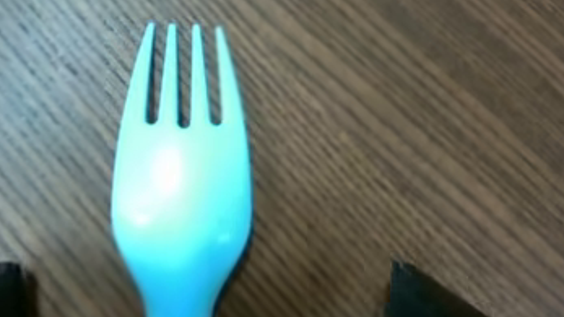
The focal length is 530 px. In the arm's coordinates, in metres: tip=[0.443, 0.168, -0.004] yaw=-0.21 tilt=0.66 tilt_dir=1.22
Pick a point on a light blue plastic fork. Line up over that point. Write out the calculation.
Light blue plastic fork: pixel (181, 186)
Where the gripper would land: (203, 287)
Offset right in the picture ≈ -0.004 m
Offset up in the picture ≈ 0.019 m
Picture right, in the arm's axes = (cos(yaw), sin(yaw)) = (cos(-0.21), sin(-0.21)) = (0.978, -0.208)
Picture up, in the arm's axes = (-sin(yaw), cos(yaw)) = (0.208, 0.978)
Move = offset right × picture right + offset up × picture up = -0.004 × (0.978, -0.208) + 0.019 × (0.208, 0.978) = (0.000, 0.019) m
Target = tip + move = (0.443, 0.168) + (0.000, 0.019) = (0.443, 0.187) m
Length of the move = √(0.000² + 0.019²) = 0.019 m
Lined up already (within 0.02 m)? 0.019 < 0.02, so yes
